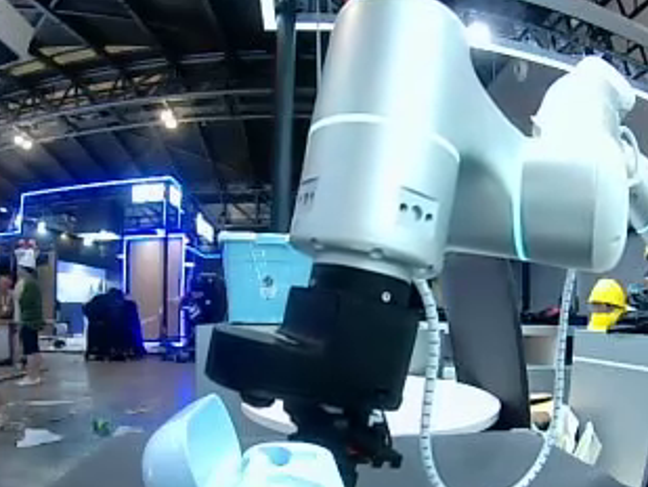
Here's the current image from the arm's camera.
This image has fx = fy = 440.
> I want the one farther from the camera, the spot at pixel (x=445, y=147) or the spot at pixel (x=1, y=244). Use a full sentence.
Measured from the camera, the farther of the spot at pixel (x=445, y=147) and the spot at pixel (x=1, y=244) is the spot at pixel (x=1, y=244).
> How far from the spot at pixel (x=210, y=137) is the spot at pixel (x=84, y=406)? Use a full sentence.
Measured in 3D, the distance from the spot at pixel (x=84, y=406) to the spot at pixel (x=210, y=137) is 4.39 metres.
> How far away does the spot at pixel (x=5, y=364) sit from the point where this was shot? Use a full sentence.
The distance from the camera to the spot at pixel (x=5, y=364) is 4.01 metres.
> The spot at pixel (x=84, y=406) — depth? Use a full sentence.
From the viewpoint of this photo, the spot at pixel (x=84, y=406) is 3.03 metres away.
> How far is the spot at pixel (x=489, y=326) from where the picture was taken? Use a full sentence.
Seen from the camera, the spot at pixel (x=489, y=326) lies at a depth of 1.08 metres.
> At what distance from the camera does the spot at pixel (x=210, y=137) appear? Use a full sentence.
The camera sees the spot at pixel (x=210, y=137) at a depth of 6.34 metres.
